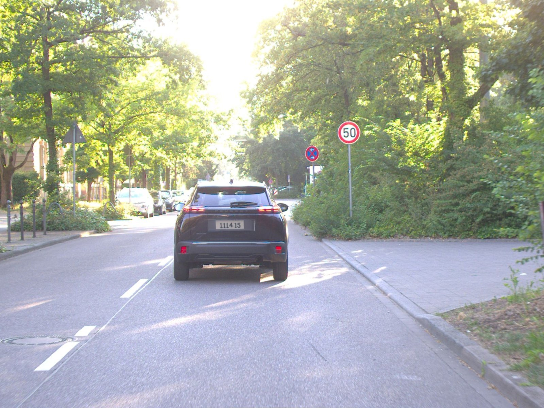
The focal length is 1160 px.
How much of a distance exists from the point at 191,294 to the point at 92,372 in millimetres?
6372

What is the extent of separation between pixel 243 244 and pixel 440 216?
40.9 feet

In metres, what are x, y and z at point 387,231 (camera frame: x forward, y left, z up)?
(29.48, -2.92, -0.68)

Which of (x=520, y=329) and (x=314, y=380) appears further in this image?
(x=520, y=329)

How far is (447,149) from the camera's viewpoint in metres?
31.0

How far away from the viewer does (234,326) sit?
41.1 feet

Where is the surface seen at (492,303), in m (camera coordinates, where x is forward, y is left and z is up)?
(13.45, -2.55, -1.13)

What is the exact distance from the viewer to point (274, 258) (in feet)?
61.5

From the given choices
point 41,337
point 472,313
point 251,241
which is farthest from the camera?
point 251,241

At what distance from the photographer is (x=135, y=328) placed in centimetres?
1238

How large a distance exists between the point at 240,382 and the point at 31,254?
1707 cm

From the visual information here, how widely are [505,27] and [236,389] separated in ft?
84.9

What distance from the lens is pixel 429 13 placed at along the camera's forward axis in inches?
1336

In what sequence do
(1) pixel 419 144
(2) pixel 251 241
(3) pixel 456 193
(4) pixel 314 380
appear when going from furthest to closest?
1. (1) pixel 419 144
2. (3) pixel 456 193
3. (2) pixel 251 241
4. (4) pixel 314 380

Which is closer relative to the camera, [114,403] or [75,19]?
[114,403]

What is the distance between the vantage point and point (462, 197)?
28070mm

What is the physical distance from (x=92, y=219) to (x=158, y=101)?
17741 mm

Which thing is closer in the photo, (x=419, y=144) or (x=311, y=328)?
(x=311, y=328)

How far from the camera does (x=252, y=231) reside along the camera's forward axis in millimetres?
17030

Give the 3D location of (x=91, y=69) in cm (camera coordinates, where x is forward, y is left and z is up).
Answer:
(4224, 653, 485)

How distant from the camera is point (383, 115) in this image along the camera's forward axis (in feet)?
122

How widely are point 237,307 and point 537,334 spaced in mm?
4824

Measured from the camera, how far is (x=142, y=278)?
18286 millimetres
